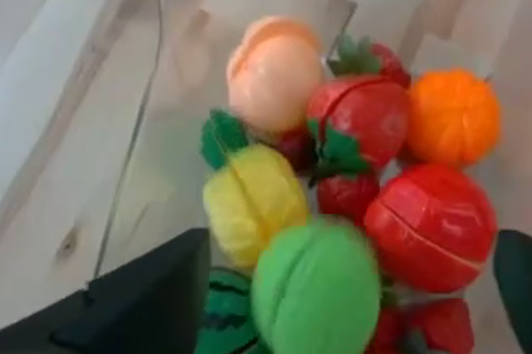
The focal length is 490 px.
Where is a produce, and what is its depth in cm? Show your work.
Position in the image: (431, 222)
Edges: (383, 189), (481, 268)
Apparent size = sqrt((481 - 383)^2 + (268 - 189)^2) = 126 px
Actual size: about 5.5 cm
Depth = focal length * actual size / apparent size = 490 * 5.5 / 126 = 21.4 cm
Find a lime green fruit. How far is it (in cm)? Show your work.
Position in the image: (317, 273)
Edges: (252, 299), (379, 299)
Apparent size = 379 - 252 = 127 px
Actual size: about 5.1 cm
Depth = focal length * actual size / apparent size = 490 * 5.1 / 127 = 19.7 cm
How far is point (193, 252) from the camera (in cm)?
9.1
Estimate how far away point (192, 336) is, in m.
0.094
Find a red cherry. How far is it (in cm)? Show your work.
Position in the image: (347, 192)
Edges: (321, 182), (370, 202)
Apparent size = sqrt((370 - 321)^2 + (202 - 182)^2) = 53 px
Actual size: about 2.5 cm
Depth = focal length * actual size / apparent size = 490 * 2.5 / 53 = 23.1 cm
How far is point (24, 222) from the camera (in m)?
0.268
